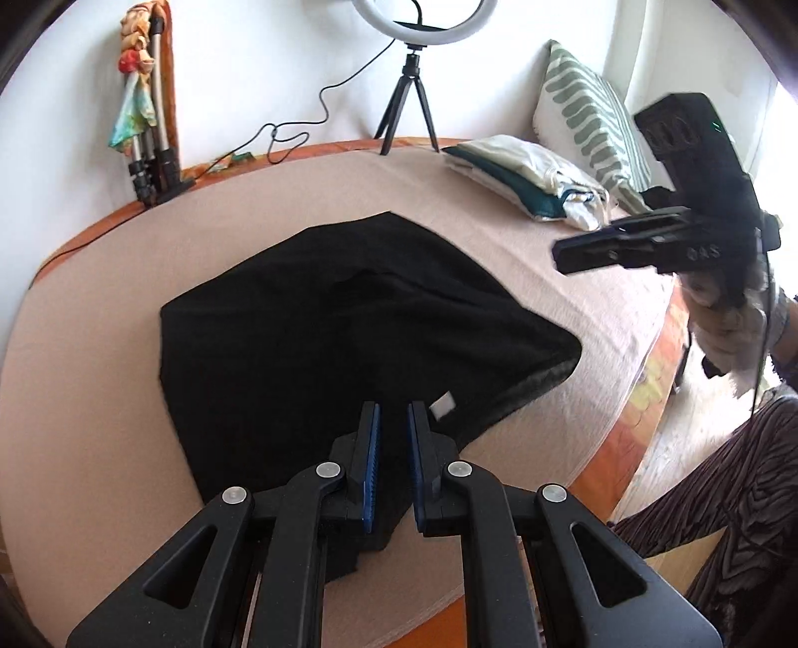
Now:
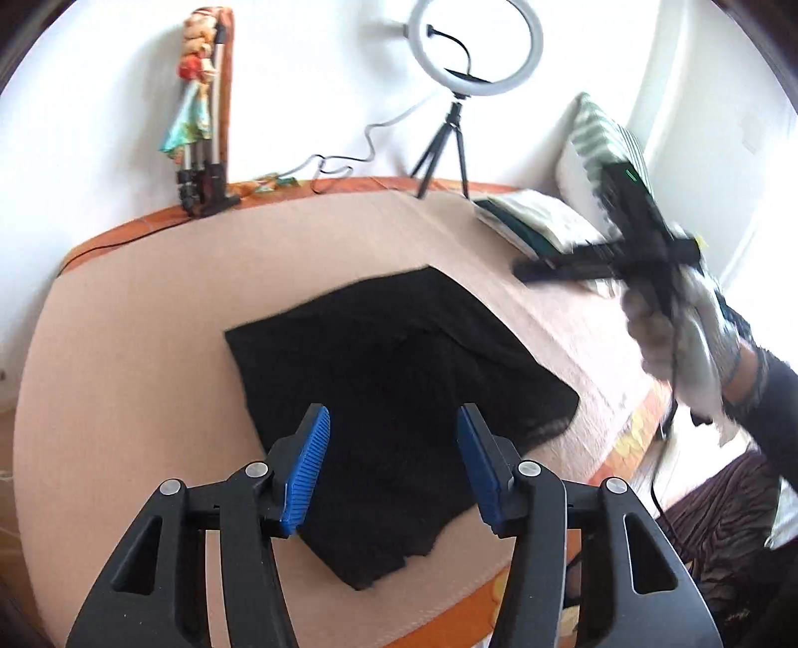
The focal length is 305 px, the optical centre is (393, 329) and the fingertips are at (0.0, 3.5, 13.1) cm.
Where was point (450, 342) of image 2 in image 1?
[415, 290]
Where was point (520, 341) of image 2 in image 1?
[501, 284]
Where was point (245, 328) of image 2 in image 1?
[180, 299]
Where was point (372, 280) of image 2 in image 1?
[317, 229]
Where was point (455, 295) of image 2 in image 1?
[418, 238]
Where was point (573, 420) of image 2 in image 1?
[576, 369]
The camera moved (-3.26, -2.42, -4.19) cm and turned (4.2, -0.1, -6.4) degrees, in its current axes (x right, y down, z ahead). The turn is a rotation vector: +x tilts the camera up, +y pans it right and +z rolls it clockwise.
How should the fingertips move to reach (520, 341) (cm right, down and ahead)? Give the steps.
Match in image 1: (501, 284)
Lens distortion: too large to triangulate
Depth ≈ 30.2 cm
Right of the camera ≈ 13.4 cm
Down from the camera ≈ 1.3 cm
From the fingertips = (right, down, depth) − fingertips = (13.4, 1.3, 30.2) − (0.0, 3.5, 13.1) = (13.4, -2.2, 17.1) cm
Between the fingers? no
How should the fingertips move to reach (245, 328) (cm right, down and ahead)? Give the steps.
Match in image 1: (180, 299)
Lens distortion: too large to triangulate
Depth ≈ 23.7 cm
Right of the camera ≈ -12.6 cm
Down from the camera ≈ -0.1 cm
From the fingertips = (right, down, depth) − fingertips = (-12.6, -0.1, 23.7) − (0.0, 3.5, 13.1) = (-12.6, -3.6, 10.6) cm
Between the fingers? no
